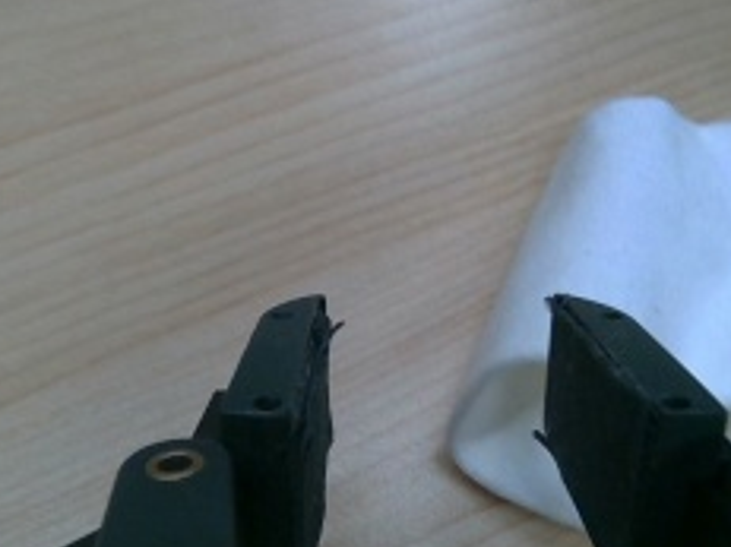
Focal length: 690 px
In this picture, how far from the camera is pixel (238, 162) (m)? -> ~0.186 m
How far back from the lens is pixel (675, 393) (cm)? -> ~7.2 cm
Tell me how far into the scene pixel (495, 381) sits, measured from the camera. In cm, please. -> ~12.4 cm
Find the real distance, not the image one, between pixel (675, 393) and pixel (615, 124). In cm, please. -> ~10.6 cm
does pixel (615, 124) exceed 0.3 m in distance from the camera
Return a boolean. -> False
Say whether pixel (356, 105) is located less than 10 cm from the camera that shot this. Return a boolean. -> False
